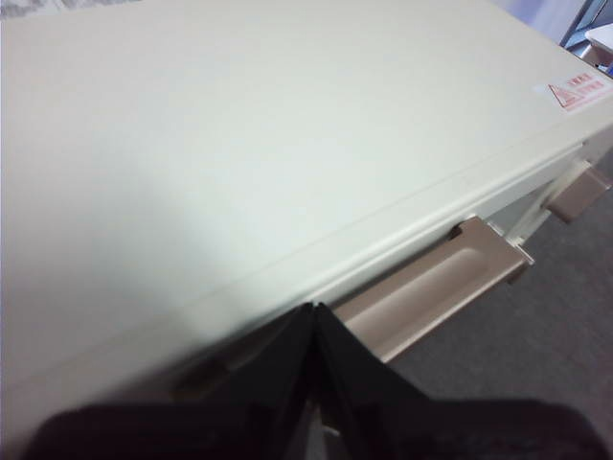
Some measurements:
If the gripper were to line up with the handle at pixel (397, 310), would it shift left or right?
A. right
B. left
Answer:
A.
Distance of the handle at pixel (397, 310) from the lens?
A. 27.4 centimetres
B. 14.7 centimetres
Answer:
B.
